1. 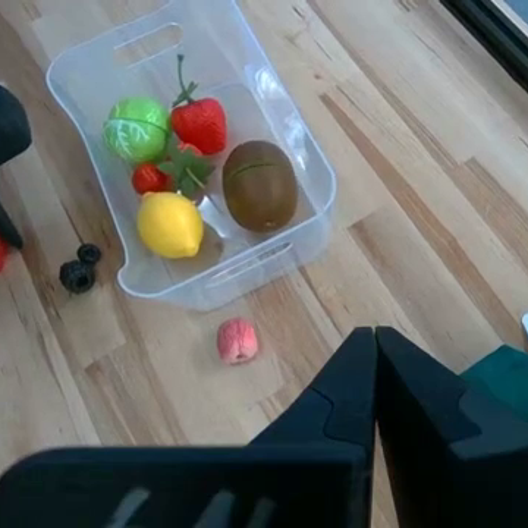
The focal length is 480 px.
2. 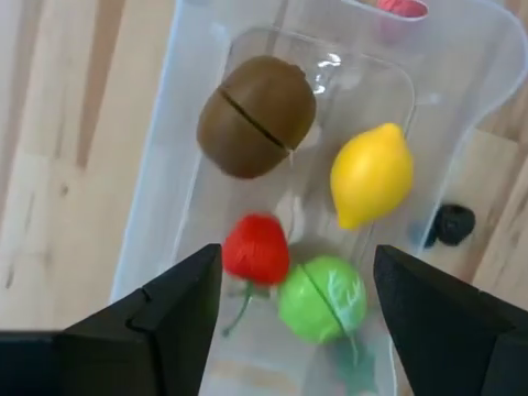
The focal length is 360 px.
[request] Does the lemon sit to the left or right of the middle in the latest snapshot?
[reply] Right
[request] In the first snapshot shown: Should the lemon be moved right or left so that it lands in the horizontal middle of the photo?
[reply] Right
